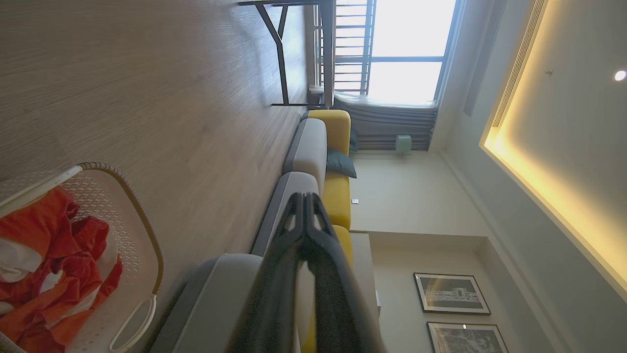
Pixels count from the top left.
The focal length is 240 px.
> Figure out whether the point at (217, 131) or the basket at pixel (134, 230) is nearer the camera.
The basket at pixel (134, 230).
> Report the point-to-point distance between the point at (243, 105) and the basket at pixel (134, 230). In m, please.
0.94 metres.
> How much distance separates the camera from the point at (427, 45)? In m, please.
3.25 metres.
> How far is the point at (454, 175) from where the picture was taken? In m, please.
3.31 metres.
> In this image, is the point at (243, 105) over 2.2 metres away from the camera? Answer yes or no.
No.
